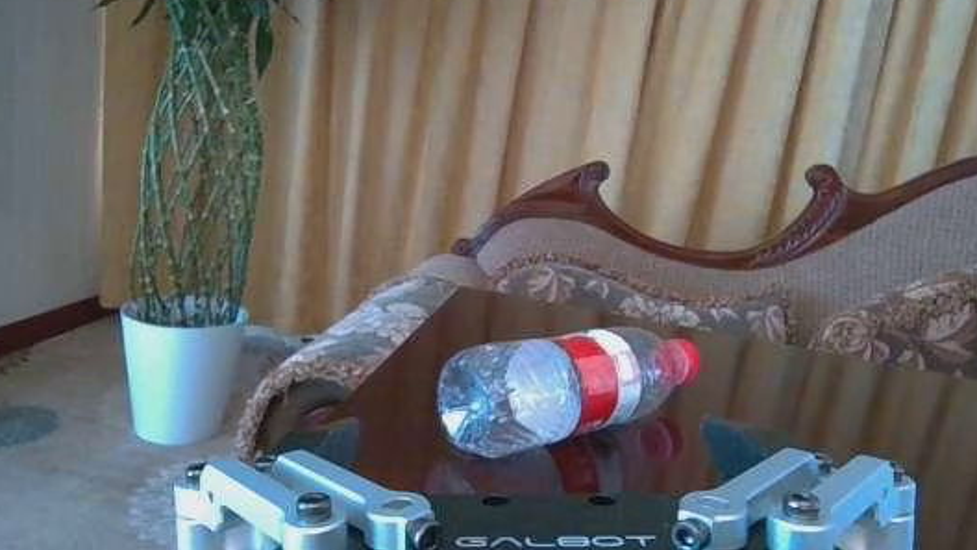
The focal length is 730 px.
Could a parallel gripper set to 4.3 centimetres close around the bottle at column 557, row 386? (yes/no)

No

